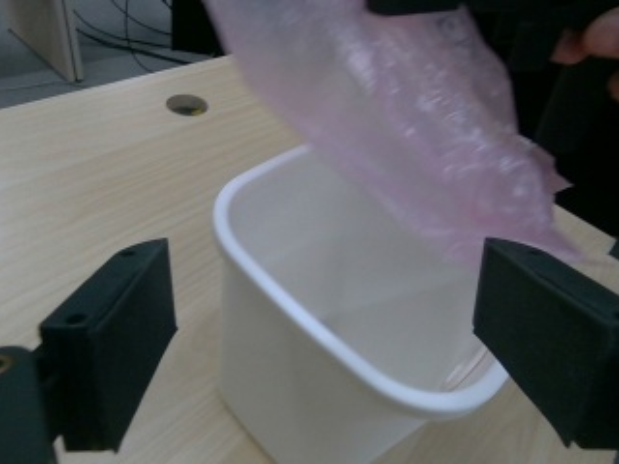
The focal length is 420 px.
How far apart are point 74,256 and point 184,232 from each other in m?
0.09

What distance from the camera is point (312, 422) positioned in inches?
7.86

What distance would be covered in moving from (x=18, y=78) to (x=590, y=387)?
2.04m

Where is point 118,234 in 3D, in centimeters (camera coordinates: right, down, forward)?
(-15.8, 0.2, 34.1)

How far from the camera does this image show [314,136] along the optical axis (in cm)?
18.6

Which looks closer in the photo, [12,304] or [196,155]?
[12,304]

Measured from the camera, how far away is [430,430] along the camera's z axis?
0.29 meters

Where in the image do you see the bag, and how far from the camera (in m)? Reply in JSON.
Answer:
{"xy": [412, 126], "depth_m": 0.189}

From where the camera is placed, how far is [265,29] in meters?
0.18

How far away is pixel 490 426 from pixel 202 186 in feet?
1.03

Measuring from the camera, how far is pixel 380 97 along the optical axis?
0.18 meters

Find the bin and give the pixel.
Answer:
(337,319)

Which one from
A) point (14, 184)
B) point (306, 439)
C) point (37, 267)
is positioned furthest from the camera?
point (14, 184)

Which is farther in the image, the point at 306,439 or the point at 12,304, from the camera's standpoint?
the point at 12,304

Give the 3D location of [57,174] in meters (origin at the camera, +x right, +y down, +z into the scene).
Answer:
(-0.231, -0.052, 0.373)

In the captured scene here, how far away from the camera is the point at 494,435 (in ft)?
0.97

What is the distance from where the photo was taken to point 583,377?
0.07 metres

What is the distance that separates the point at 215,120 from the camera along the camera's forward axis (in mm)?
491

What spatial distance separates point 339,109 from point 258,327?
105 mm
